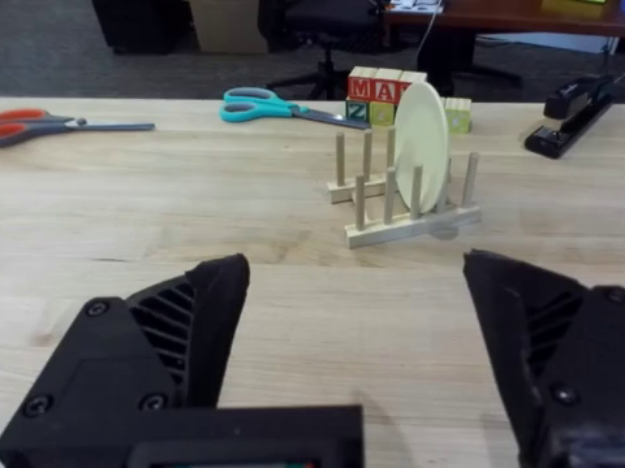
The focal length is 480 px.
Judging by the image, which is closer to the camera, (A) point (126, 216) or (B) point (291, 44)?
(A) point (126, 216)

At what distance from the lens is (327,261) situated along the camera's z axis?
16.01 inches

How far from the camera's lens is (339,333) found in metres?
0.350

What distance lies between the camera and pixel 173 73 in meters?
3.059

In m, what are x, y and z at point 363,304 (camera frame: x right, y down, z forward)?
(0.040, 0.055, 0.369)

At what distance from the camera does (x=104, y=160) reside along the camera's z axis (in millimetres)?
560

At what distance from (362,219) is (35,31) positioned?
434.7cm

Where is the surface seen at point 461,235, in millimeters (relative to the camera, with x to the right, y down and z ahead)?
(135, 2, 420)

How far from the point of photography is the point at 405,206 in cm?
45.4

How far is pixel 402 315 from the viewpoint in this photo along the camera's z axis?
358mm

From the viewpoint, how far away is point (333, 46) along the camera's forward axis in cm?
222.3

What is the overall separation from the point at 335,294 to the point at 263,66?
2911 mm

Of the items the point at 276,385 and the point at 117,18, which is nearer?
the point at 276,385

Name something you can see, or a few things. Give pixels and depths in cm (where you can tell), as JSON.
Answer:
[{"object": "cream plate", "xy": [422, 134], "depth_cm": 40.6}, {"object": "dish rack", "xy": [401, 207]}]

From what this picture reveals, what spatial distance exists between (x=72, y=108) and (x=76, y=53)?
3239 mm

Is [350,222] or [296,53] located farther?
[296,53]

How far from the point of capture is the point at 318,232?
1.435 feet

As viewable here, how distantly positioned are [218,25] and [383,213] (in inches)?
121.84
